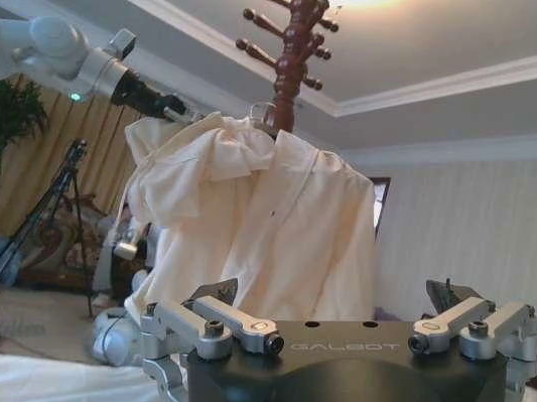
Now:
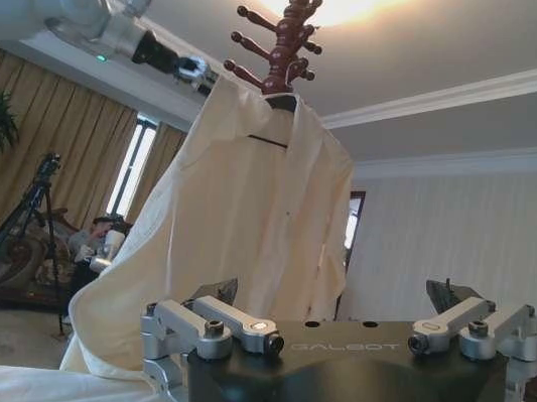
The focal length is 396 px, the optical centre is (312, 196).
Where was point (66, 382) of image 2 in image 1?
[67, 375]
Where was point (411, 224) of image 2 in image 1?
[437, 211]
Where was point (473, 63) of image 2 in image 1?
[505, 42]
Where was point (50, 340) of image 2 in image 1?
[80, 321]
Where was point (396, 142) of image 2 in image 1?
[422, 126]
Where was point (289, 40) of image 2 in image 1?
[304, 17]
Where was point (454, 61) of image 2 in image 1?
[485, 40]
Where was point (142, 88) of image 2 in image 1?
[166, 73]
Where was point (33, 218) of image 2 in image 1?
[62, 203]
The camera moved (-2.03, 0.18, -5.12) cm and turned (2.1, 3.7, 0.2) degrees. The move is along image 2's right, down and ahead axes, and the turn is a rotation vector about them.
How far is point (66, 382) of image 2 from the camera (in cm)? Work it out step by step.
In image 1: (67, 375)
Lens distortion: small
Corrected for the turn = (67, 375) rotated by (-2.1, -3.7, -0.2) degrees = (26, 402)
Shift in x = 26 - 66 = -40 px
Pixels from centre = 26 - 312 = -286 px
Depth = (focal length * move right - pixels from centre * move ahead) / shift = (396 * (-2.03) - (-286) * (-5.12)) / (-40) = (-803.88 - 1464.32) / (-40) = -2268.2 / (-40) = 56.7 cm
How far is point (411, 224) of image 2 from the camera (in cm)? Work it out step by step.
In image 1: (437, 211)
Lens distortion: small
Corrected for the turn = (437, 211) rotated by (-2.1, -3.7, -0.2) degrees = (410, 225)
Shift in x = 410 - 411 = -1 px, too small to triangulate
Estimated depth: about 418.6 cm
